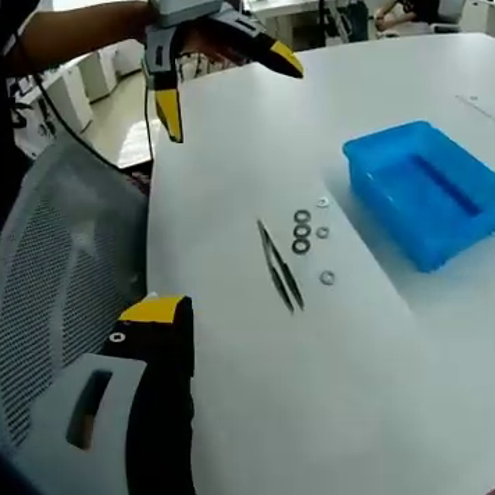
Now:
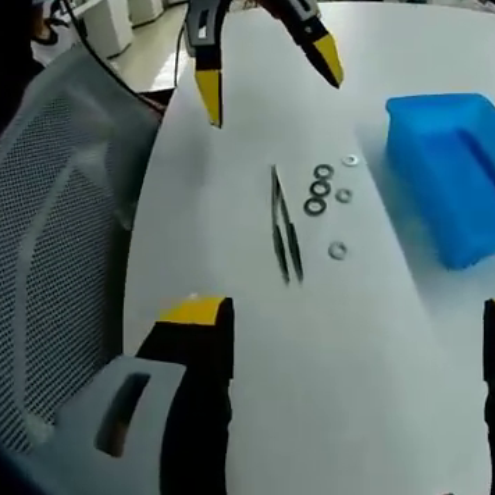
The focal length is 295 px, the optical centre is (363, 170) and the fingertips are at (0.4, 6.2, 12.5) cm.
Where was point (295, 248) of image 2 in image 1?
[293, 283]
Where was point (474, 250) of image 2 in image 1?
[437, 252]
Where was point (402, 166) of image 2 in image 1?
[365, 198]
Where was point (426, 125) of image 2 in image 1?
[380, 159]
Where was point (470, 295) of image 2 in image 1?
[444, 293]
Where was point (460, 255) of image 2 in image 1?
[427, 259]
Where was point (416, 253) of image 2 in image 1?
[393, 267]
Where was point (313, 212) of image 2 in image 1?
[300, 250]
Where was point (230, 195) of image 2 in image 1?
[226, 249]
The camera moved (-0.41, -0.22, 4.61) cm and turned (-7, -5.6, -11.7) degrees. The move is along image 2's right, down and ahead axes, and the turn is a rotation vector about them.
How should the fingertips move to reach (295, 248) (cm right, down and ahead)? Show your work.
In image 1: (293, 283)
Lens distortion: too large to triangulate
Depth ≈ 21.9 cm
Right of the camera ≈ -5.3 cm
Down from the camera ≈ 6.1 cm
Offset = (right, down, depth) - fingertips = (-5.3, 6.1, 21.9) - (0.4, 6.2, 12.5) = (-5.7, -0.1, 9.4) cm
Between the fingers? no
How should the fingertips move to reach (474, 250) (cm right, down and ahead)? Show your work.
In image 1: (437, 252)
Lens distortion: too large to triangulate
Depth ≈ 18.2 cm
Right of the camera ≈ 7.4 cm
Down from the camera ≈ 5.4 cm
Offset = (right, down, depth) - fingertips = (7.4, 5.4, 18.2) - (0.4, 6.2, 12.5) = (7.0, -0.8, 5.7) cm
Between the fingers? no
